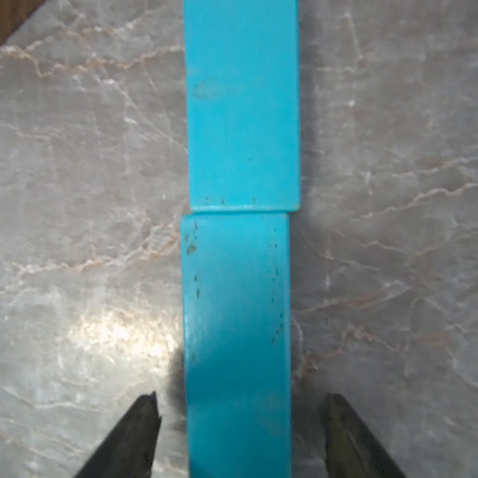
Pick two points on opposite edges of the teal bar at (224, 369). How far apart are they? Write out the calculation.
Physical size ≈ 2.7 cm
Edges: (185, 371), (289, 368)
Size in pixels = √((289 − 185)² + (371 − 368)²) = 104 px
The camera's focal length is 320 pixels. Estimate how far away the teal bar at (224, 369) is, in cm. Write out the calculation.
Distance = focal length × physical size ÷ size in pixels = 320 × 2.7 ÷ 104 = 8.3 cm
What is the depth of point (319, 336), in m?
0.096
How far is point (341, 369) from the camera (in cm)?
9.6
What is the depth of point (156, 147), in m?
0.100
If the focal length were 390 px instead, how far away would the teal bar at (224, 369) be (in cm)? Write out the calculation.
Distance = focal length × physical size ÷ size in pixels = 390 × 2.7 ÷ 104 = 10.1 cm
